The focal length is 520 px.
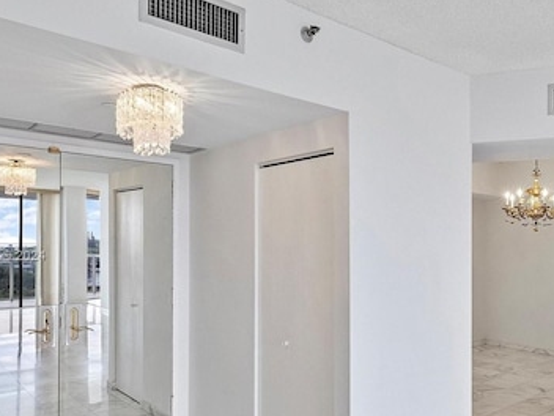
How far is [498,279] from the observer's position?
793 centimetres

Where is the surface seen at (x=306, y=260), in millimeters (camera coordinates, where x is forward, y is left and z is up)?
(3222, -191, -334)

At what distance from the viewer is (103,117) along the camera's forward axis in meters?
3.23

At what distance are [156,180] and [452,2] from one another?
8.75 feet

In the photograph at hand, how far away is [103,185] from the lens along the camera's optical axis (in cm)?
417

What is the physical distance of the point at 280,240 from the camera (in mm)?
3439

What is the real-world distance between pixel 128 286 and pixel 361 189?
233 cm

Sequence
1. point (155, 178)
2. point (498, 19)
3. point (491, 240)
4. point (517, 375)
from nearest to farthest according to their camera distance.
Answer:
point (498, 19)
point (155, 178)
point (517, 375)
point (491, 240)

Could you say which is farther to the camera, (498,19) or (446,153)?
(446,153)

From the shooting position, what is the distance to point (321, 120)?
3081 mm

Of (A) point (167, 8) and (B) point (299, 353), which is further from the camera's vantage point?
(B) point (299, 353)

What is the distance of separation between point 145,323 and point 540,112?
11.2 ft

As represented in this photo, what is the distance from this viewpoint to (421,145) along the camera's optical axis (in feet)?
10.7

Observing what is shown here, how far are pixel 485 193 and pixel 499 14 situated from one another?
5.08 meters

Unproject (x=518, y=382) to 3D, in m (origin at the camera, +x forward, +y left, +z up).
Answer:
(5.73, -2.89, -2.08)

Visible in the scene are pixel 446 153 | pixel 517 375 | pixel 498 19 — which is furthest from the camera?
pixel 517 375

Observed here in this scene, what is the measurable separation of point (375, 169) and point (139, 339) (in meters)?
2.51

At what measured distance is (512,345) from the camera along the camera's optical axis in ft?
25.0

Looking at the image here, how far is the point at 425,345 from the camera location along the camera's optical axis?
3191 mm

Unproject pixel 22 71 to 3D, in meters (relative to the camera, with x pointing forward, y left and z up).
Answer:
(2.46, 1.06, 0.57)

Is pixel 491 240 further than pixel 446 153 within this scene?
Yes

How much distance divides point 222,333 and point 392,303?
4.69 feet

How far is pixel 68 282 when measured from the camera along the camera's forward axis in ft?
13.1
